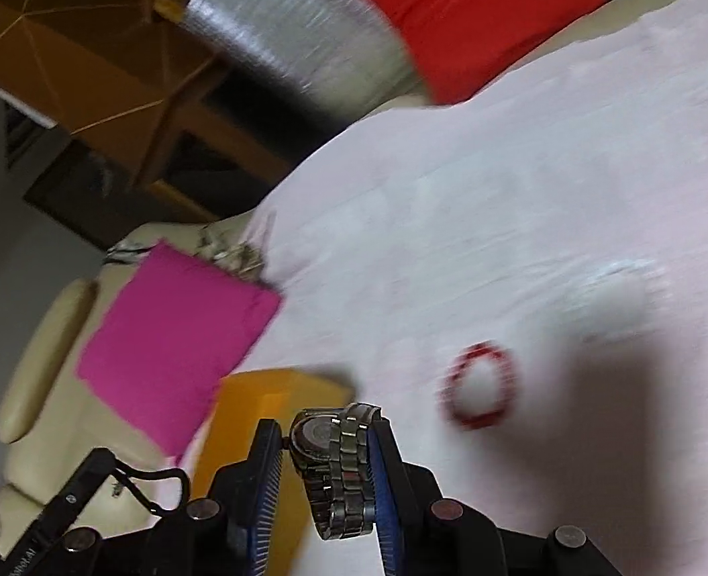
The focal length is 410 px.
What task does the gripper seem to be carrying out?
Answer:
Picking up or placing a wristwatch
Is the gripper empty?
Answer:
No, it's holding something
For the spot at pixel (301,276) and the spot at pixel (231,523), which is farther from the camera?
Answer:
spot at pixel (301,276)
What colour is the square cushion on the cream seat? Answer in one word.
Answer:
Pink
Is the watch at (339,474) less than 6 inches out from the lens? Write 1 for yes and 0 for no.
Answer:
1
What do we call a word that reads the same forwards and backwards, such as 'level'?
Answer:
A word that reads the same in both directions is called a palindrome.
